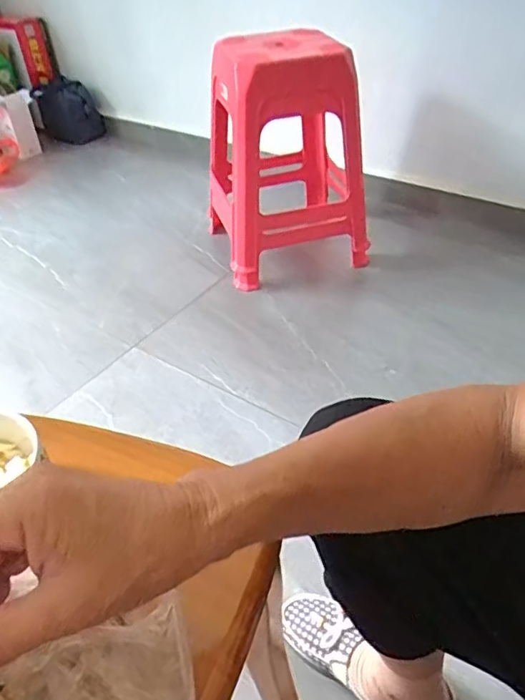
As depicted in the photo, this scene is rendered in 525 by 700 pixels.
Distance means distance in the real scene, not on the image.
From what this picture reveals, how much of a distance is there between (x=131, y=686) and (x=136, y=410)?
88.5 cm

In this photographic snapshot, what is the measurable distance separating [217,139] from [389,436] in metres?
1.355

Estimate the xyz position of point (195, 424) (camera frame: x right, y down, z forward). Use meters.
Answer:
(-0.129, 0.143, 1.076)

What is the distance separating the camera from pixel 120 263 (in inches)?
62.68

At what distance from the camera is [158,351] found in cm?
125.6

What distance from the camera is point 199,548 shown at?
253 millimetres

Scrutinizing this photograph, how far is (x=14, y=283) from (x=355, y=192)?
0.951m

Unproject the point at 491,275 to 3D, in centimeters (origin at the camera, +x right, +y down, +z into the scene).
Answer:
(57.2, -18.5, 139.3)

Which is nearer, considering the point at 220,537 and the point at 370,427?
the point at 220,537

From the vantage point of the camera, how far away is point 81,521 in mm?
231

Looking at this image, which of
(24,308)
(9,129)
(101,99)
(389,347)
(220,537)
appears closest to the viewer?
(220,537)

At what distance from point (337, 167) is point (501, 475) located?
4.521 feet

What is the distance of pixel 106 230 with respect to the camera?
1.770 m

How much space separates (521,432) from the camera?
0.328 meters

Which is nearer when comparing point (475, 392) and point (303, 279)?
point (475, 392)

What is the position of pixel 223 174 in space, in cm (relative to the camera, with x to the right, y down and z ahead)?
(-10.6, -47.6, 150.7)

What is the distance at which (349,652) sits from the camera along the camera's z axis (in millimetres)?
676

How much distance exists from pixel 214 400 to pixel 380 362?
0.358 m

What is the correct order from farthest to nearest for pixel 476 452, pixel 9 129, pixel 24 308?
1. pixel 9 129
2. pixel 24 308
3. pixel 476 452

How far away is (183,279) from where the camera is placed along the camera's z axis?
4.885 feet

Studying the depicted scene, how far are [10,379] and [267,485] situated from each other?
1080mm

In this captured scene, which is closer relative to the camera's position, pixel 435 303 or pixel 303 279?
pixel 435 303

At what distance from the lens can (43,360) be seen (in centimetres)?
125.3
